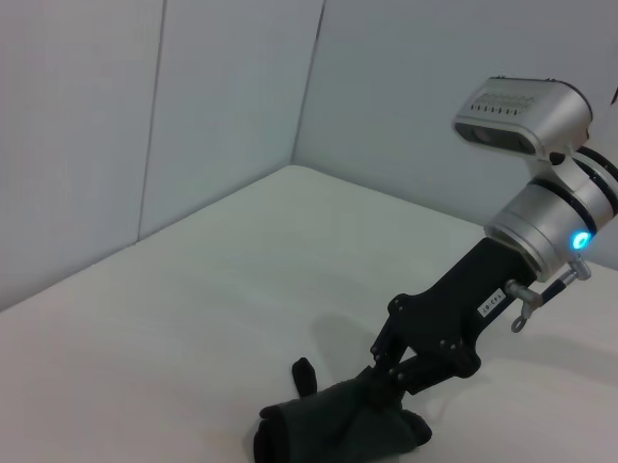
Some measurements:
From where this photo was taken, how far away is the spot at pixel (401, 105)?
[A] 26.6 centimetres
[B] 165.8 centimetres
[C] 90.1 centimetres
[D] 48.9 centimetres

C

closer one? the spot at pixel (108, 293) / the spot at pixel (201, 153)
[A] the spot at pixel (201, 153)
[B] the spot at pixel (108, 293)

B

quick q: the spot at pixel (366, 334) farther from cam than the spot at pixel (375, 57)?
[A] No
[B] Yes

A

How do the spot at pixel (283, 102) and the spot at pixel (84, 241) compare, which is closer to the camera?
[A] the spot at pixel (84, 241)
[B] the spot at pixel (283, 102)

A

